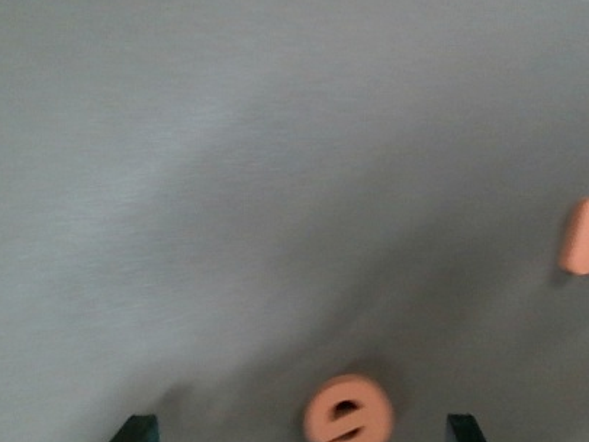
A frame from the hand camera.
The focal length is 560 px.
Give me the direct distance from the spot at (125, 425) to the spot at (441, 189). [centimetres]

Somewhere around 11.4 centimetres.

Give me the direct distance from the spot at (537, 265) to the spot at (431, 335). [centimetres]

Somewhere around 4.2 centimetres.

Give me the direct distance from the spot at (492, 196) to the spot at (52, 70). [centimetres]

Somewhere around 14.1 centimetres.

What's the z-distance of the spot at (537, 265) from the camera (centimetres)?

Depth: 17.9 centimetres.

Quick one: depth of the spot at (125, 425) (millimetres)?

Depth: 147 millimetres.

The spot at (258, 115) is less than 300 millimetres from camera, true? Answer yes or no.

Yes.

